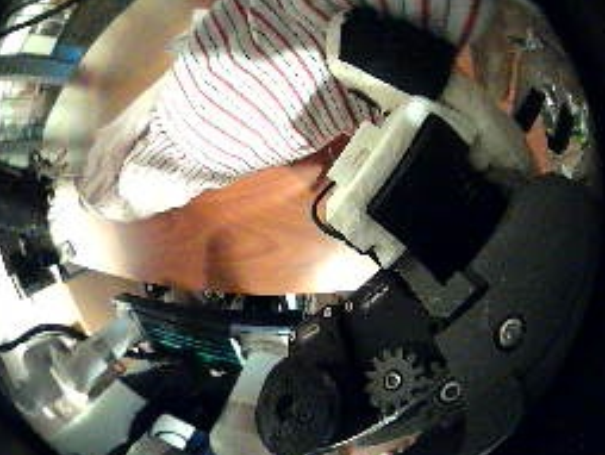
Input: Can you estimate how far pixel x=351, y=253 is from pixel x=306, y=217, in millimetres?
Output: 60
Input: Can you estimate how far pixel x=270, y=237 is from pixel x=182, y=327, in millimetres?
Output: 363
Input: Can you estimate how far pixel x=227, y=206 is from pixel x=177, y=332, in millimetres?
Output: 397
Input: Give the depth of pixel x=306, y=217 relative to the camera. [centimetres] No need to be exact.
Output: 18
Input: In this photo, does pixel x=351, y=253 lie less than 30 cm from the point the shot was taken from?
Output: Yep
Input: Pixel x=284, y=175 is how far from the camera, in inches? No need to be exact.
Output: 7
